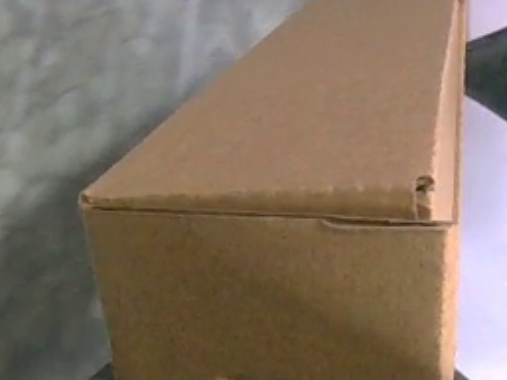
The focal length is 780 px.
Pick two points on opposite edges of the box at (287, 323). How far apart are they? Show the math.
Actual size ≈ 5.1 cm
Endpoints: (107, 318), (452, 328)
Apparent size = √((452 − 107)² + (328 − 318)²) = 345 px
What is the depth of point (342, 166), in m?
0.107
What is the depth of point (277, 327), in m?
0.110
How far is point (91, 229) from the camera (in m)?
0.109
